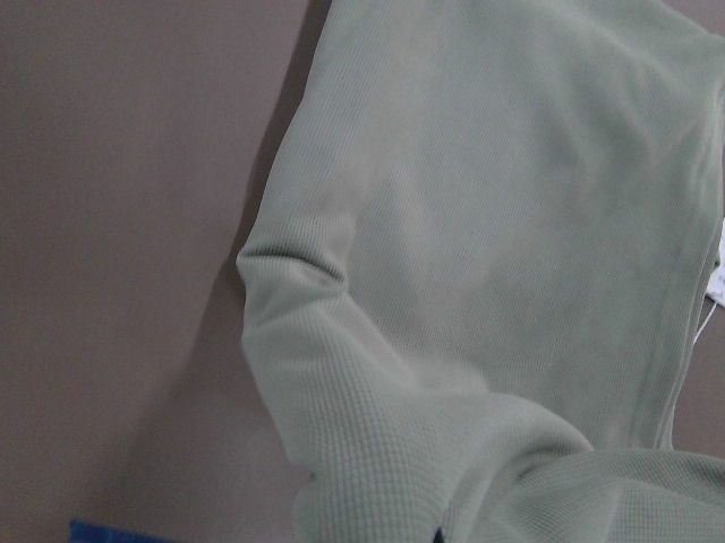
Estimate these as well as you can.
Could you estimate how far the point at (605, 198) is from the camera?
363 millimetres
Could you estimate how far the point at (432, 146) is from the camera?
313 millimetres
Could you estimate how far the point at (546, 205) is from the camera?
345 millimetres
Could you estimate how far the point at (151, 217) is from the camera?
261 millimetres
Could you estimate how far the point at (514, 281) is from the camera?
335 millimetres
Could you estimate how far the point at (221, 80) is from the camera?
276 millimetres
